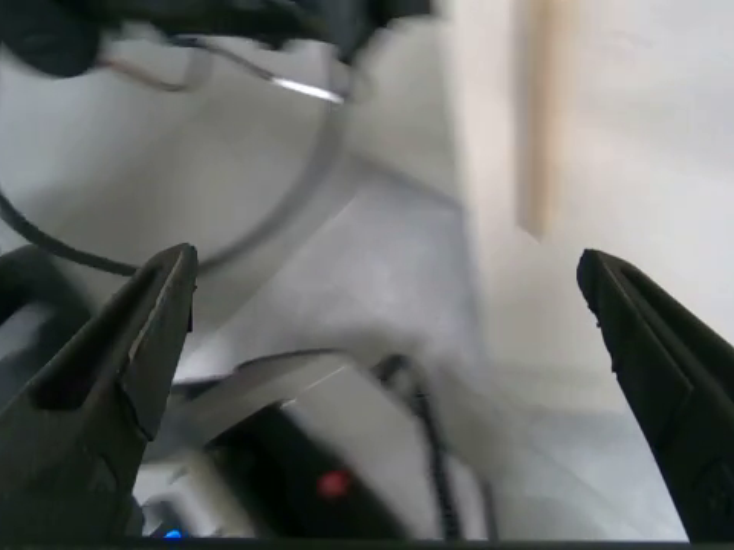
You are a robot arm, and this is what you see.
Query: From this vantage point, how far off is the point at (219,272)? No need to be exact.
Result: I'd estimate 37 in.
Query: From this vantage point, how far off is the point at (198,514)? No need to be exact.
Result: I'd estimate 16 in.
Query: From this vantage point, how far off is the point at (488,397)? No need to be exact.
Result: I'd estimate 31 in.
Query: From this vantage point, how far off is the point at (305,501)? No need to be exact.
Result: I'd estimate 23 in.
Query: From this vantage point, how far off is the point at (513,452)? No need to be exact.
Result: I'd estimate 29 in.
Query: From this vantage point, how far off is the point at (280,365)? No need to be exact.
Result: I'd estimate 26 in.
